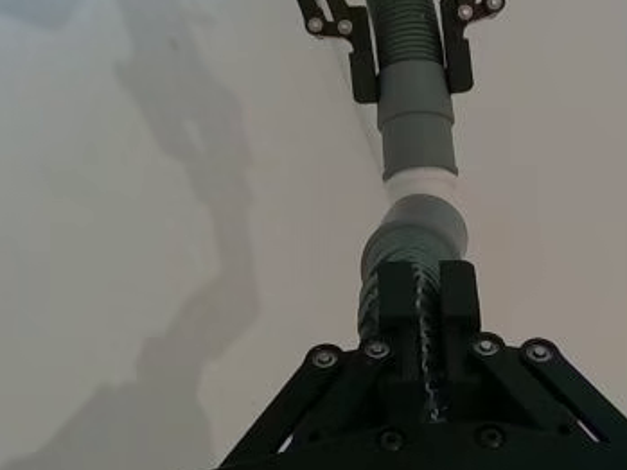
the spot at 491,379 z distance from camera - 14.2 centimetres
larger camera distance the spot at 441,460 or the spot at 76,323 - The spot at 76,323
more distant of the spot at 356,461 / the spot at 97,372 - The spot at 97,372
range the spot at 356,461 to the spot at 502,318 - 46.6 centimetres
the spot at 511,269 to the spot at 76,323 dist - 37.8 centimetres
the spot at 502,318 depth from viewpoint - 55.8 centimetres
